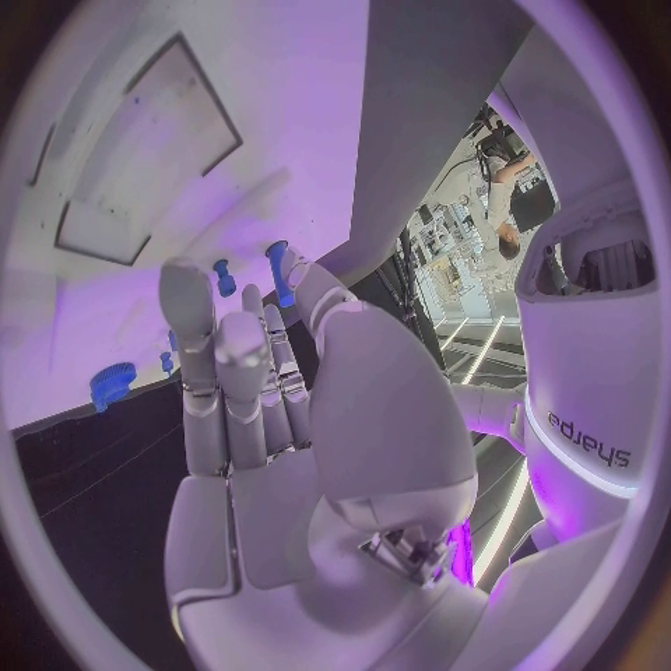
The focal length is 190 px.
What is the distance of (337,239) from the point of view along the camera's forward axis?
23.6 cm

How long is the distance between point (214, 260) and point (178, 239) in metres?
0.04

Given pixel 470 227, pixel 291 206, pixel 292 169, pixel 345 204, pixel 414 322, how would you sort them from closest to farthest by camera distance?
pixel 292 169
pixel 291 206
pixel 345 204
pixel 414 322
pixel 470 227

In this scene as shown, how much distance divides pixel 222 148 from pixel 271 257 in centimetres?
10.2

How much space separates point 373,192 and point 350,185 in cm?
4.6

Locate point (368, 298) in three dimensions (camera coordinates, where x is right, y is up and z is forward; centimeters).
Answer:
(14.6, 10.8, 68.8)

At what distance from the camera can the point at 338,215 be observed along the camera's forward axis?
18.2cm

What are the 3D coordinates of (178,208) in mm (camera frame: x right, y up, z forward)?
(-73, 49, 66)

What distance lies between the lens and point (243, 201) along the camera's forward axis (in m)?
0.09

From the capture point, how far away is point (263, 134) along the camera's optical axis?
6.6cm

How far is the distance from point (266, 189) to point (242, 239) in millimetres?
37

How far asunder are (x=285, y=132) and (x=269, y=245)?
86 mm

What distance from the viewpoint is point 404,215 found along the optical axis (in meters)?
0.30

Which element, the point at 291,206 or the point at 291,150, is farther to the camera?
the point at 291,206

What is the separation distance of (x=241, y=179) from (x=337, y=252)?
21.1 cm

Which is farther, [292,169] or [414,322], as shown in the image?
[414,322]

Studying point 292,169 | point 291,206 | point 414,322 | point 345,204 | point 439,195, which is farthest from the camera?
point 439,195

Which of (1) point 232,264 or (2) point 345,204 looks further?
(2) point 345,204

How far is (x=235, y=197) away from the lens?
3.44 inches

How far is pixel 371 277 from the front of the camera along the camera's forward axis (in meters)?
0.70

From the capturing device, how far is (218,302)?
0.569 feet

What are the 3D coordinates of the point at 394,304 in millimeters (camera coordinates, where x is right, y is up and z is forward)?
(256, 96, 705)

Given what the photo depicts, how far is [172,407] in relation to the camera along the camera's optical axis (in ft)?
2.18
